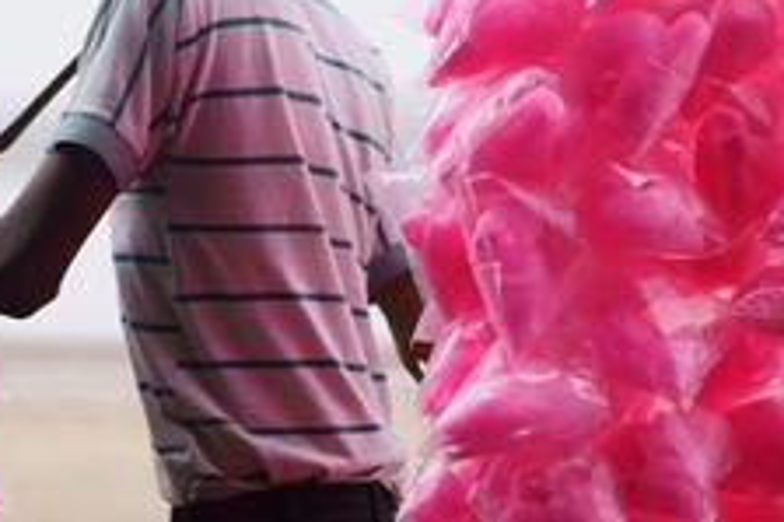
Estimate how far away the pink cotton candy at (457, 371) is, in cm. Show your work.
Opposite edges: (488, 324), (423, 411)
Actual span ≈ 8.6 cm
Span in pixels = √((488 - 423)² + (411 - 324)²) = 109 px
Focal length ≈ 4390 px
Depth = focal length · actual span / span in pixels = 4390 · 8.6 / 109 = 346.4 cm
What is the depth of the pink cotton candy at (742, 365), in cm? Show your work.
Opposite edges: (752, 330), (711, 410)
Actual span ≈ 7.0 cm
Span in pixels = √((752 - 711)² + (410 - 330)²) = 90 px
Depth = focal length · actual span / span in pixels = 4390 · 7.0 / 90 = 341.4 cm
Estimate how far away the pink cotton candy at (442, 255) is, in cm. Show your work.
Opposite edges: (424, 202), (472, 318)
Actual span ≈ 9.9 cm
Span in pixels = √((472 - 424)² + (318 - 202)²) = 126 px
Depth = focal length · actual span / span in pixels = 4390 · 9.9 / 126 = 344.9 cm
